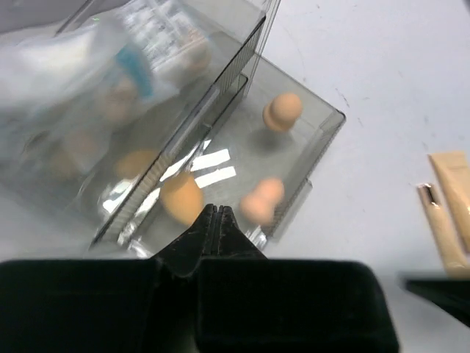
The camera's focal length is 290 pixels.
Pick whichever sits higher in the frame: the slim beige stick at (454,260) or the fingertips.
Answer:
The fingertips
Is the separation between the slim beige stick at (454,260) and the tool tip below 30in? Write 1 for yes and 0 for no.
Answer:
1
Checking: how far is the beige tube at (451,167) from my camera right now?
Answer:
Approx. 15.8in
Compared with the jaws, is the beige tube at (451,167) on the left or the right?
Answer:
Right
